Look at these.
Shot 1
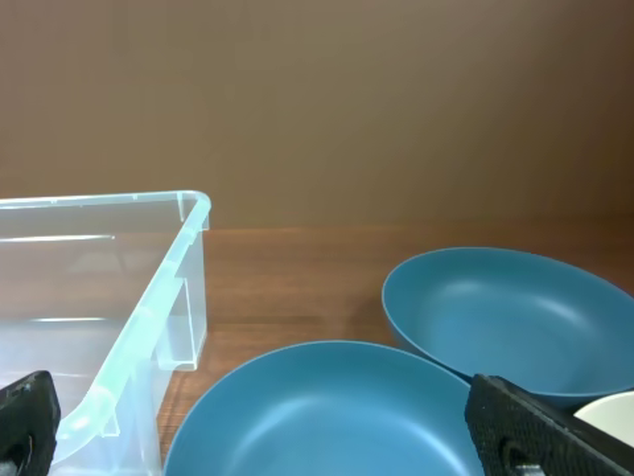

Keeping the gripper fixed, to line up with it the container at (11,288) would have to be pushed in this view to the right.
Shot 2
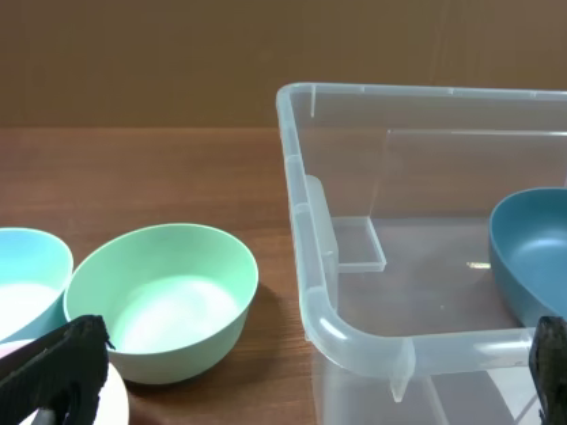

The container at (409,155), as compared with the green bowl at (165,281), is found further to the right in the image.
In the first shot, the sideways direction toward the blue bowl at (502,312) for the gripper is right.
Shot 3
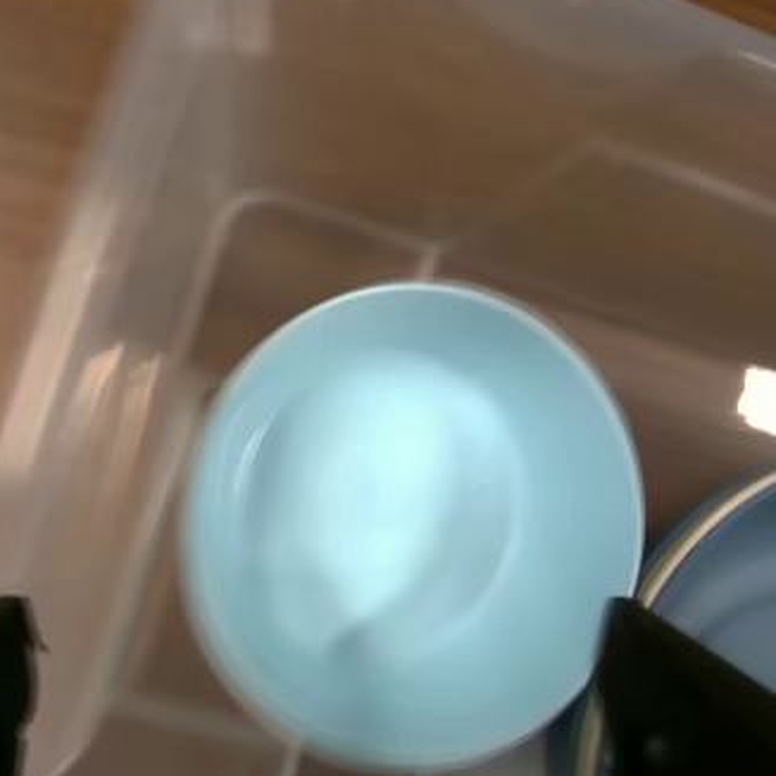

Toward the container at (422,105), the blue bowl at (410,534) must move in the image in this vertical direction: up.
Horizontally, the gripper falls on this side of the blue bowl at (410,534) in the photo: left
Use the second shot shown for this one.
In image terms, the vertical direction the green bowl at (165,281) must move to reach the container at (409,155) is up.
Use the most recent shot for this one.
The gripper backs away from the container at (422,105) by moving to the left.
